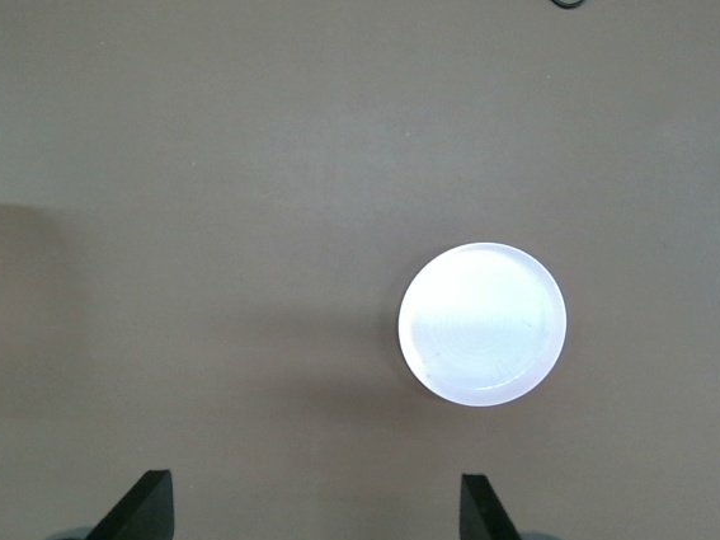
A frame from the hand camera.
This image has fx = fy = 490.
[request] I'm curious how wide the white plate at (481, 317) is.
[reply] 18.5 cm
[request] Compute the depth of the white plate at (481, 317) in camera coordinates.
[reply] 55.8 cm
